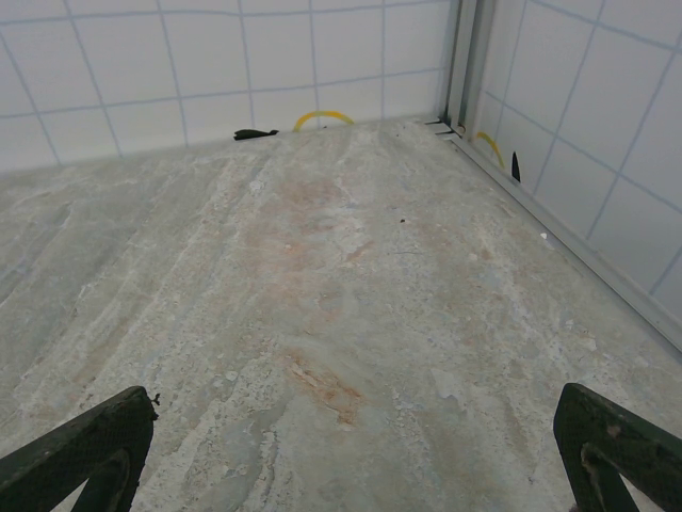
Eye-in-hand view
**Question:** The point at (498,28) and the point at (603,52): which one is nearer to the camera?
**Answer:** The point at (603,52).

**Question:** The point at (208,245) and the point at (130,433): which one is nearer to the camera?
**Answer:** The point at (130,433).

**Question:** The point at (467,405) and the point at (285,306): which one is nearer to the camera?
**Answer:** The point at (467,405).

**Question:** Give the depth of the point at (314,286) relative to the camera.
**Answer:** Roughly 26.7 cm.

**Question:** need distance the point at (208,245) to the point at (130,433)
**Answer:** Roughly 22.4 cm.

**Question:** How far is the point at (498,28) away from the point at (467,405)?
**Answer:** Roughly 39.7 cm.

